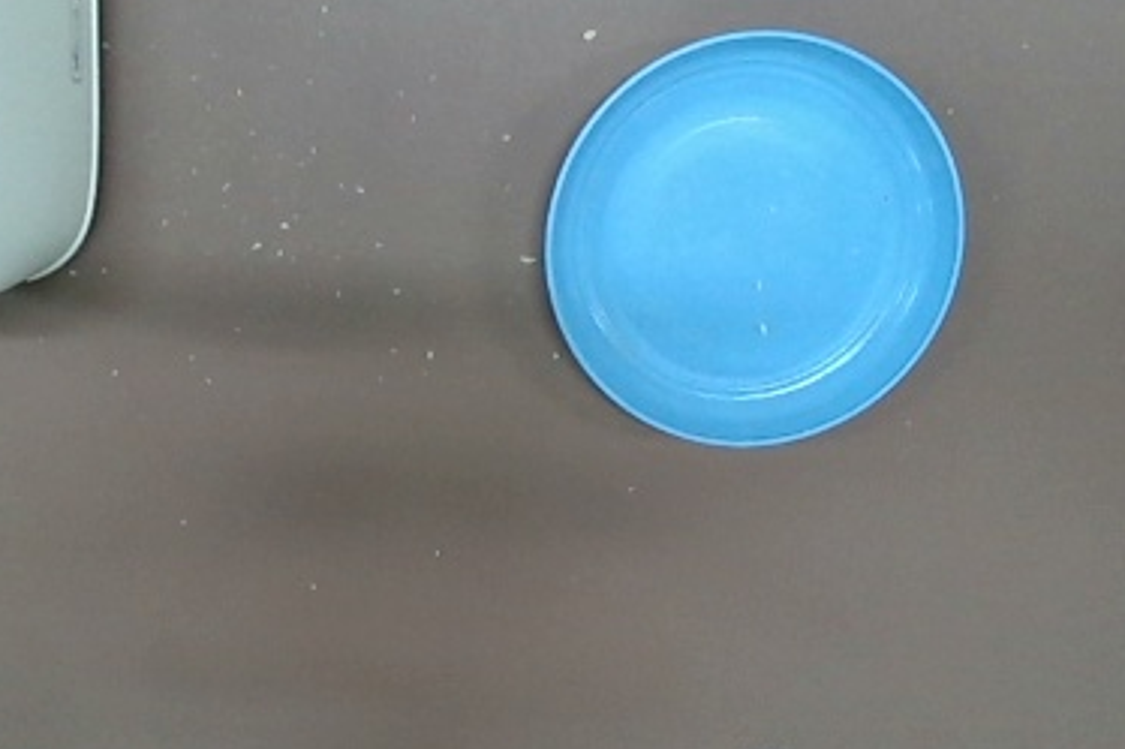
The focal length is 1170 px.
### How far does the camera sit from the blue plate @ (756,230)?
Maybe 56.3 cm.

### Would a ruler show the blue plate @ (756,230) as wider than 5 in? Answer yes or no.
Yes.

